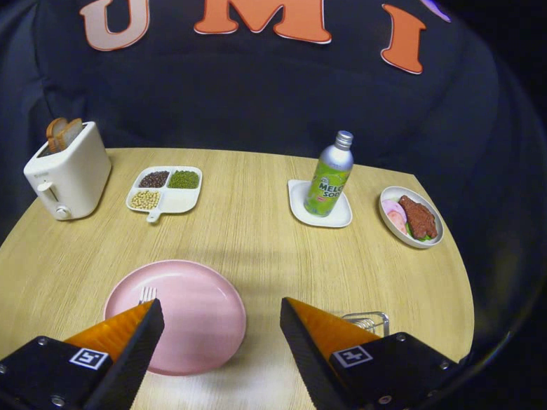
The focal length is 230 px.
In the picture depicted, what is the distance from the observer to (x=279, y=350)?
0.26 meters

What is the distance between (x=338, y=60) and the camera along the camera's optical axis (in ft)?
1.56

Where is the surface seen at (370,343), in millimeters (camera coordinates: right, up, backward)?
(47, -66, -75)

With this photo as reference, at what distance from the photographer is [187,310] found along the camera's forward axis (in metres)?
0.28

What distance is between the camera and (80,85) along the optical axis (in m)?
0.48

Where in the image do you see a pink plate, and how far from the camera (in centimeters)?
(196, 322), 26.6 centimeters

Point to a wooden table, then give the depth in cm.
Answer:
[245,230], 41.3 cm

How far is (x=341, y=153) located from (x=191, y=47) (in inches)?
19.52

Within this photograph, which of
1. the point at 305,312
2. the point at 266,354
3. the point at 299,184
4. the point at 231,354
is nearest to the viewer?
the point at 305,312

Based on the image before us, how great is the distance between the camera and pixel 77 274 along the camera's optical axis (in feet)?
0.88

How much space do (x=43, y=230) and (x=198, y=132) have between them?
549 millimetres

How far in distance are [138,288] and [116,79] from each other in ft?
2.30

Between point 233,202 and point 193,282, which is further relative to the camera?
point 233,202

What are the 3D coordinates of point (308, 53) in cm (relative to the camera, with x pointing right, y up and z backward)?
(12.1, 44.4, -46.6)

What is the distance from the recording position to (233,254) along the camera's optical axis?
1.218ft

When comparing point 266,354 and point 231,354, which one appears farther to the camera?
point 266,354

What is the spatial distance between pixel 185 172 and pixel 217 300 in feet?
1.12

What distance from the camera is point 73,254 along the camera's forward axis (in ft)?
0.97

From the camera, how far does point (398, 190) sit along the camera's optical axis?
54.2 cm
